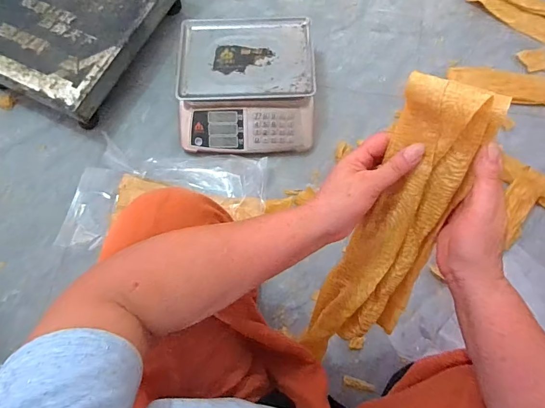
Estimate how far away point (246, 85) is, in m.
0.881
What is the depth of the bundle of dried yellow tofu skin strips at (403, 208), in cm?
41.0
